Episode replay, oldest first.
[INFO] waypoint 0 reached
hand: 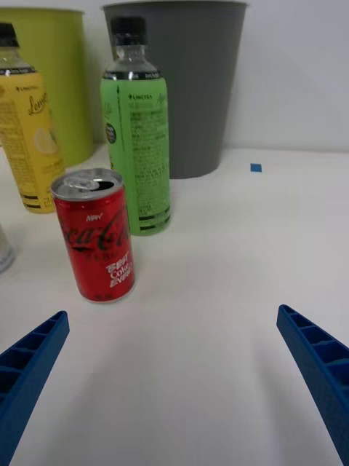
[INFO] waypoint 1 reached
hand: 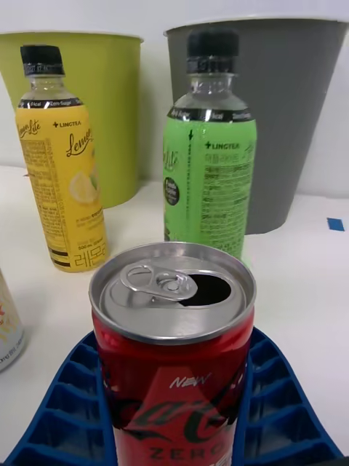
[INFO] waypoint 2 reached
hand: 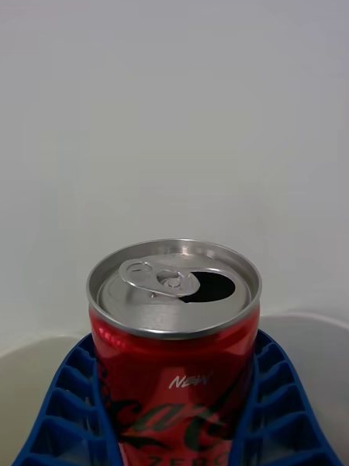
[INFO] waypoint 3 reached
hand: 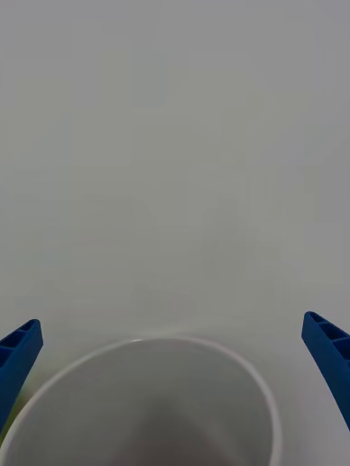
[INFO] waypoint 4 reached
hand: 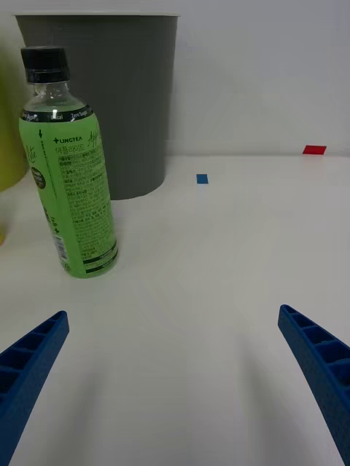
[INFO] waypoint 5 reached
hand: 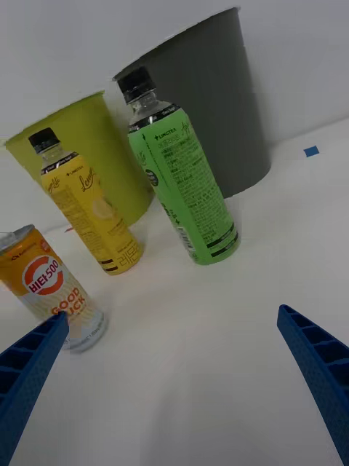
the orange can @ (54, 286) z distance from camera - 26.4 cm
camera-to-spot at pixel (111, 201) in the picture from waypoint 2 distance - 29.0 cm
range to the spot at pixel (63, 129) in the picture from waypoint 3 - 29.3 cm
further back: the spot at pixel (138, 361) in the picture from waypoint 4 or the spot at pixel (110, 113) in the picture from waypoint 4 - the spot at pixel (110, 113) in the picture from waypoint 4
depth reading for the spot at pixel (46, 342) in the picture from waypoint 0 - 11.9 cm
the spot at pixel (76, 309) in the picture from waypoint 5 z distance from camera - 27.9 cm
